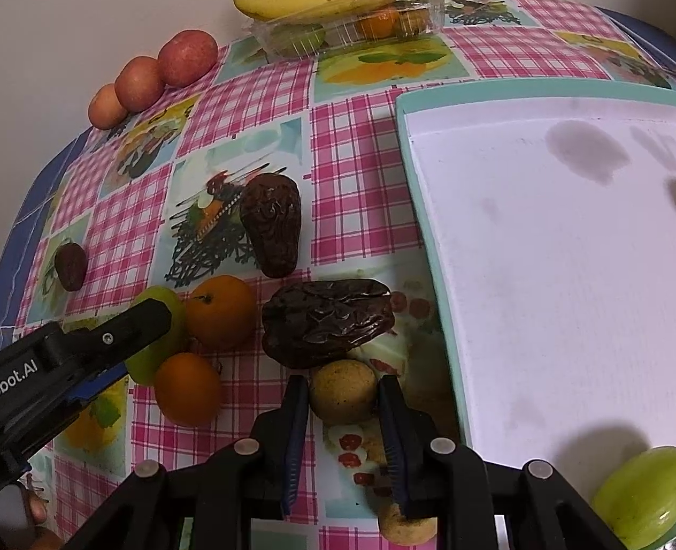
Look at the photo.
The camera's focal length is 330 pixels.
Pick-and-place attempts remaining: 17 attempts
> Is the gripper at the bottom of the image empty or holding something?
Holding something
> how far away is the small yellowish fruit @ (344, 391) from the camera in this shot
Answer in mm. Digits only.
112
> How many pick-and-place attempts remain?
There are 17 attempts remaining.
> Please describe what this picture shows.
A black robotic gripper holds a small, round, yellowish-brown object above a table with a patterned cloth, surrounded by various fruits and a white tray with a teal rim.
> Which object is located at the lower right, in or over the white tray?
A green fruit is at the lower right of the white tray.
